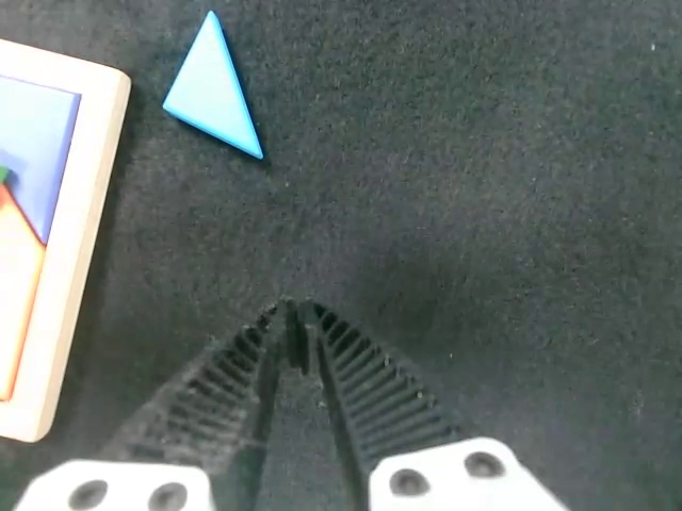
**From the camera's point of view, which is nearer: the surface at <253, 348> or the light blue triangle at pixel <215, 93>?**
The surface at <253, 348>.

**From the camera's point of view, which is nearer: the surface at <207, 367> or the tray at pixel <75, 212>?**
The surface at <207, 367>.

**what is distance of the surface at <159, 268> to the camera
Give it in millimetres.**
159mm.

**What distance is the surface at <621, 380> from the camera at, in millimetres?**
160mm.

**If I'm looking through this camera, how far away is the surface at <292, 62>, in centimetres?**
15.9cm.

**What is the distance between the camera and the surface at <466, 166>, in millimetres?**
159mm.

